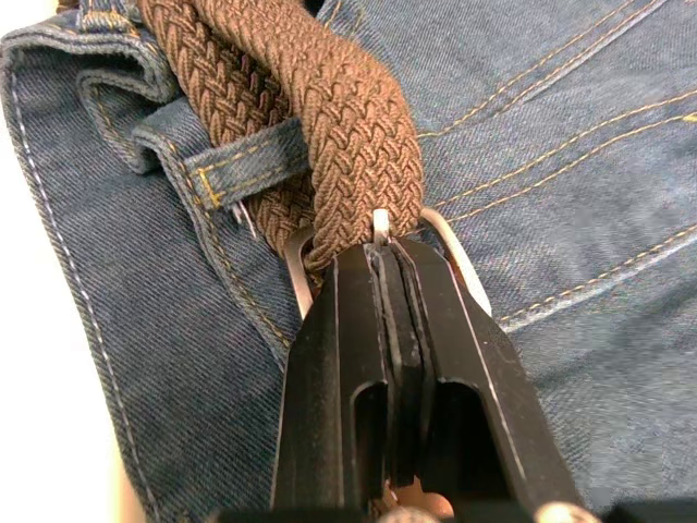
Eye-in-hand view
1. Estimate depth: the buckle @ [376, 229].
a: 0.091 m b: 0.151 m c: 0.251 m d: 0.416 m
a
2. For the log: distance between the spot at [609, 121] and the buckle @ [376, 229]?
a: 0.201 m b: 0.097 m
b
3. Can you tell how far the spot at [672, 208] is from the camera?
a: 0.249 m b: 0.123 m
b
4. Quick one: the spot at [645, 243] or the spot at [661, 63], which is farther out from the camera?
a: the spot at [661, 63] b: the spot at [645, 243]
a
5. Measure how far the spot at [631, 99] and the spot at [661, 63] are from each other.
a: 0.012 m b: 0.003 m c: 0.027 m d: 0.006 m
c
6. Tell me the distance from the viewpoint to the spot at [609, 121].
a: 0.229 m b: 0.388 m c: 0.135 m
c
